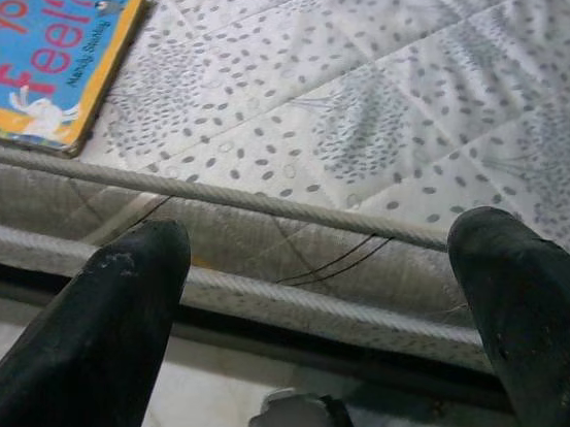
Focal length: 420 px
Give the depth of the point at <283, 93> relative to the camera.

About 30.9 cm.

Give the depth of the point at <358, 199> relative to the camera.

About 27.0 cm.

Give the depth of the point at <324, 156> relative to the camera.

About 28.4 cm.

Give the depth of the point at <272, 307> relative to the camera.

About 33.5 cm.

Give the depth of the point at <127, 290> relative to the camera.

About 6.8 cm.

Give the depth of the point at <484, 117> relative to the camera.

About 29.6 cm.

